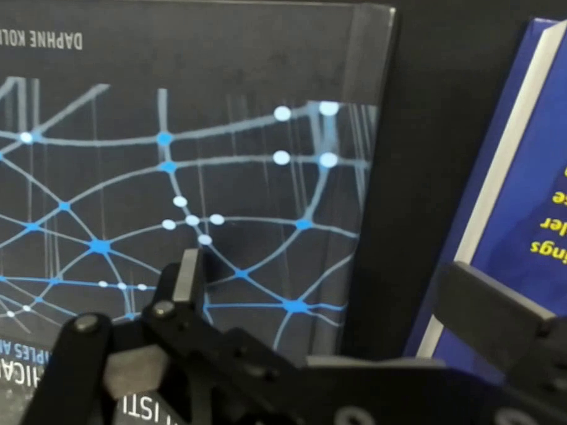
For this image, determine the depth of point (195,203). Give it in inches. Roughly is fine. Format: JSON
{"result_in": 6}
Point (195,203) to point (40,35), how far, in inches? Roughly is fine. Format: JSON
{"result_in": 3}
Check: point (538,78) nearer than 2 inches to camera? Format: JSON
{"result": false}
